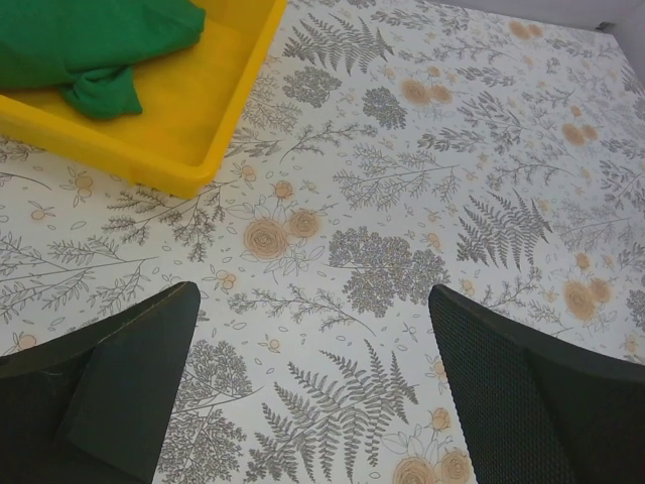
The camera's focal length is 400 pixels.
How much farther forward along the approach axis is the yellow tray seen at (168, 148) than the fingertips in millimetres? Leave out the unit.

213

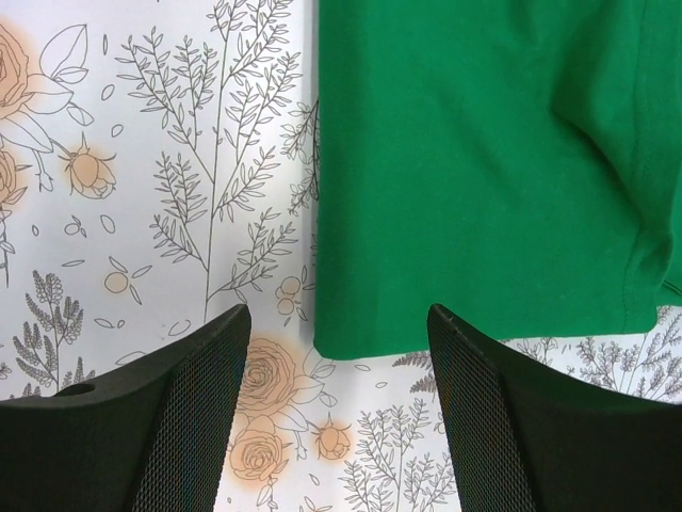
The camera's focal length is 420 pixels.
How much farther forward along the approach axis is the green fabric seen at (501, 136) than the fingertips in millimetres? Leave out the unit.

107

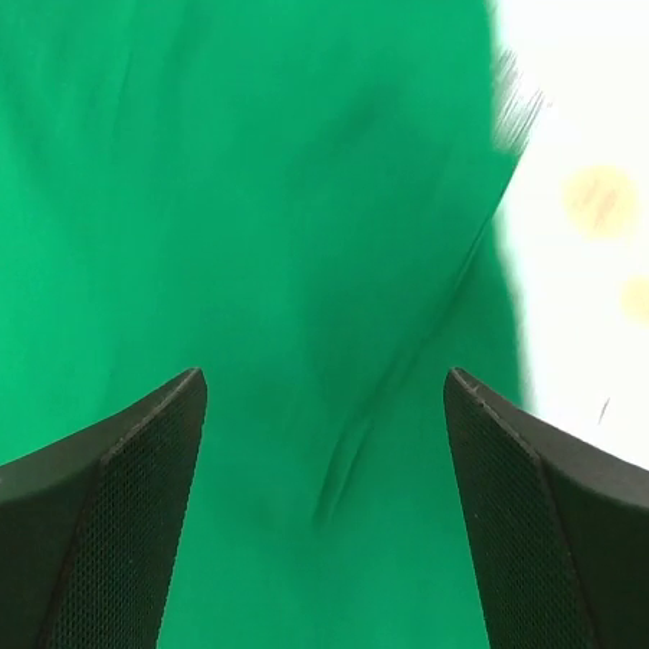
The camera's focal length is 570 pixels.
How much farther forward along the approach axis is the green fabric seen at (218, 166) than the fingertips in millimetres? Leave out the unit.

105

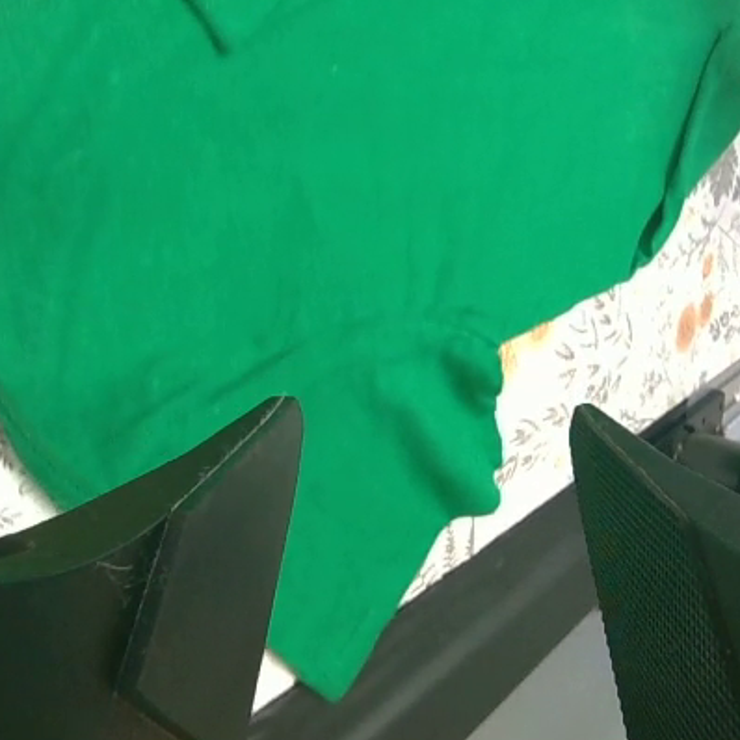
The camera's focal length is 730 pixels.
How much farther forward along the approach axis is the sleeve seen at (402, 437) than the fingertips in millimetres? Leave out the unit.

87

